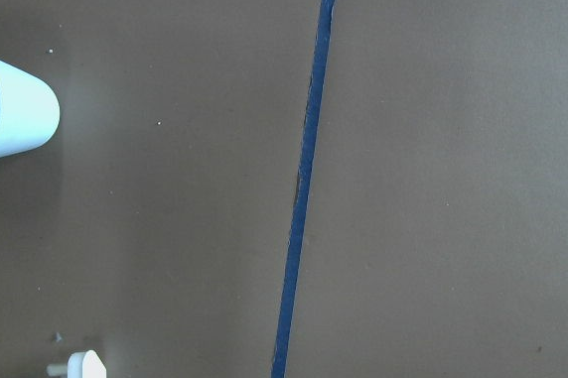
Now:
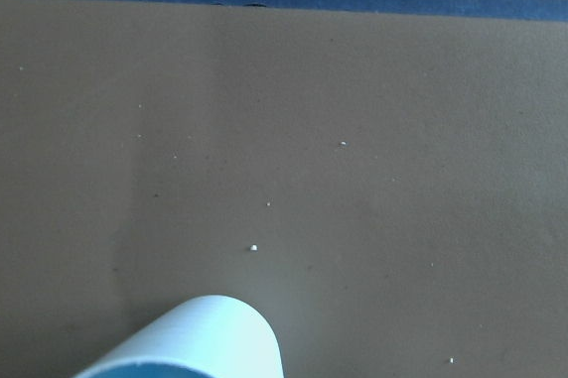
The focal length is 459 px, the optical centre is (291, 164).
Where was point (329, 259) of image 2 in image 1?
[93, 60]
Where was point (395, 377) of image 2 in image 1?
[127, 132]
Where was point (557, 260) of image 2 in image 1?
[221, 68]
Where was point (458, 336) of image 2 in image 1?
[164, 110]
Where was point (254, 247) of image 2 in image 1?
[51, 50]
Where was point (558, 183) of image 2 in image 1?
[223, 22]
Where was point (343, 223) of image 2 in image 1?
[101, 39]
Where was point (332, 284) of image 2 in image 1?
[94, 75]
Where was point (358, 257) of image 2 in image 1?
[109, 60]
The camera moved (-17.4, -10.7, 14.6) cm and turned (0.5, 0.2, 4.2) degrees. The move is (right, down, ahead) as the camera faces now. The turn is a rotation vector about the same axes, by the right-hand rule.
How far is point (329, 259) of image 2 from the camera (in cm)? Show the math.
Match in image 1: (93, 60)
Lens distortion: small
Without the rotation = (93, 60) rotated by (-0.5, -0.2, -4.2) degrees = (85, 79)
Parallax in x = 85 - 329 = -244 px
Pixels from centre = 85 - 291 = -206 px
Depth = (focal length × move right - pixels from centre × move ahead) / parallax = (459 × (-17.4) - (-206) × 14.6) / (-244) = (-7986.6 - (-3007.6)) / (-244) = -4979 / (-244) = 20.4 cm
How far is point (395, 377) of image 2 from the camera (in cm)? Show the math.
Match in image 1: (127, 132)
Lens distortion: small
Without the rotation = (127, 132) rotated by (-0.5, -0.2, -4.2) degrees = (124, 148)
Parallax in x = 124 - 395 = -271 px
Pixels from centre = 124 - 291 = -167 px
Depth = (focal length × move right - pixels from centre × move ahead) / parallax = (459 × (-17.4) - (-167) × 14.6) / (-271) = (-7986.6 - (-2438.2)) / (-271) = -5548.4 / (-271) = 20.5 cm
